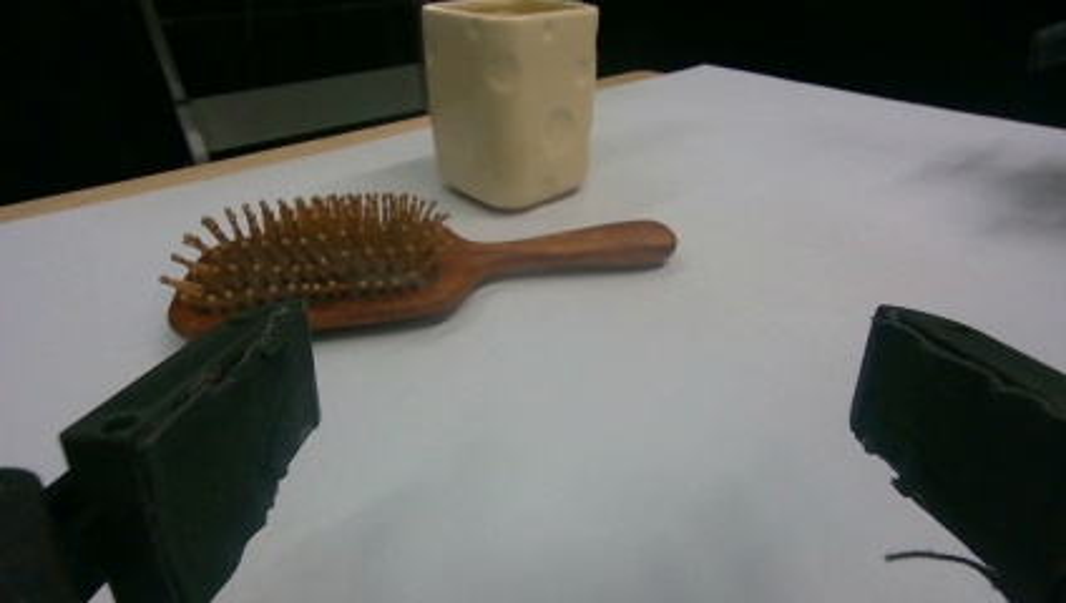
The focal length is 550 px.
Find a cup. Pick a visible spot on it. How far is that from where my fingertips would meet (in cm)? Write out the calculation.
Where the fingertips would meet: at (579, 338), depth ≈ 11.4 cm
Cup: at (509, 46), depth ≈ 28.2 cm
Forward = object depth - fingertip depth = 28.2 - 11.4 = 16.8 cm
Right of the fingertips ≈ -2.2 cm
Down from the fingertips ≈ -14.0 cm
Straight-line distance = √(forward² + right² + down²) = √(16.8² + (-2.2)² + (-14.0)²) = 22.0 cm
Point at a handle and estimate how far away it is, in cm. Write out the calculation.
Pixel: (624, 244)
Edge pixels: (476, 253), (675, 242)
Apparent size = √((675 - 476)² + (253 - 242)²) = 199 px
Real size ≈ 10.1 cm
Distance from the camera = focal length · real size / apparent size = 550 · 10.1 / 199 = 27.9 cm
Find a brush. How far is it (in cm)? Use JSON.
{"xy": [365, 255], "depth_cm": 23.9}
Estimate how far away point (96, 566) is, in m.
0.056
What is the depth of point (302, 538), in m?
0.161
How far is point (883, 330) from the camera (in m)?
0.080
